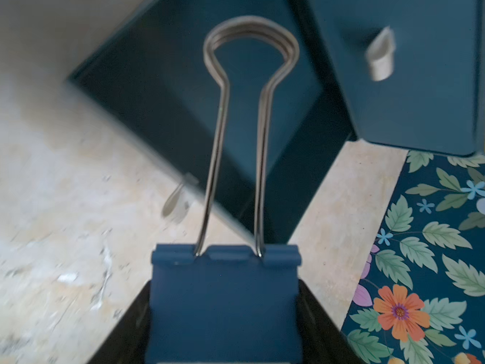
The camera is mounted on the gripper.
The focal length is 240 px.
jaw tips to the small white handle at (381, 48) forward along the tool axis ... 3.3 in
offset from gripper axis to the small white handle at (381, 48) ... right 3.3 in, up 3.0 in
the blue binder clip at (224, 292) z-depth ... 3.2 in
